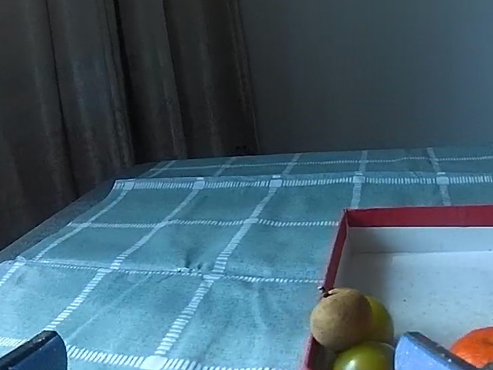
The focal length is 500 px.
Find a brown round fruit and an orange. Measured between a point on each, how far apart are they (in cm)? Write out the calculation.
Brown round fruit: at (339, 322), depth ≈ 20.9 cm
Orange: at (481, 346), depth ≈ 19.5 cm
Offset in the image plane ≈ 6.4 cm
Depth offset = 20.9 − 19.5 = 1.4 cm
Straight-line distance = √(offset in the image plane² + depth offset²) = √(6.4² + 1.4²) = 6.6 cm
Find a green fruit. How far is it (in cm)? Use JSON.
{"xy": [370, 358], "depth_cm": 20.4}
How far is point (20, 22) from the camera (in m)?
0.79
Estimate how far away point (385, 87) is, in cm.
121.4
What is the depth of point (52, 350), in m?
0.12
